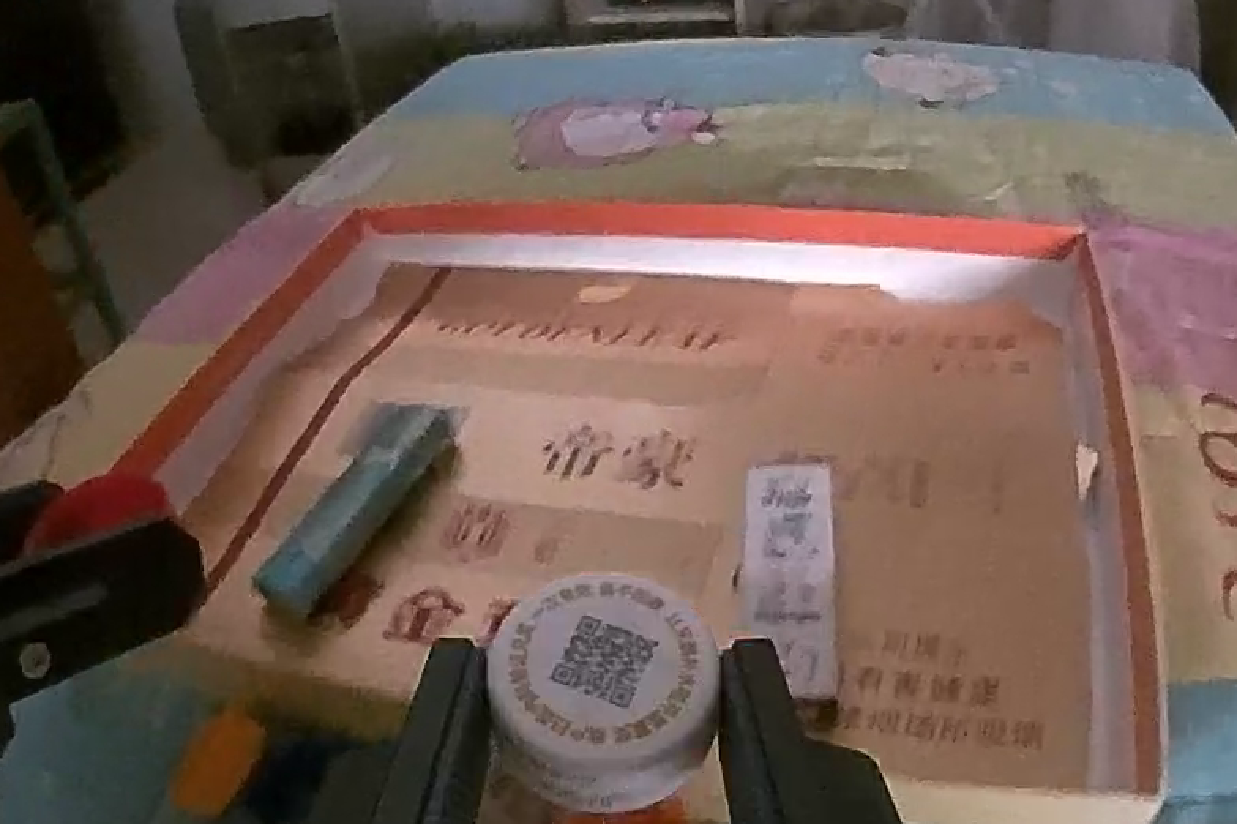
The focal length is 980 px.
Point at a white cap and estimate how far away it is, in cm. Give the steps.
Pixel: (597, 670)
Opposite edges: (603, 573), (603, 812)
Span in the image = 812 - 573 = 239 px
Physical span ≈ 3.0 cm
Depth = focal length · physical span / span in the image = 980 · 3.0 / 239 = 12.3 cm
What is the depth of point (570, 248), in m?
0.387
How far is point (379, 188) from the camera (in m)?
0.504
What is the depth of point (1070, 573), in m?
0.237
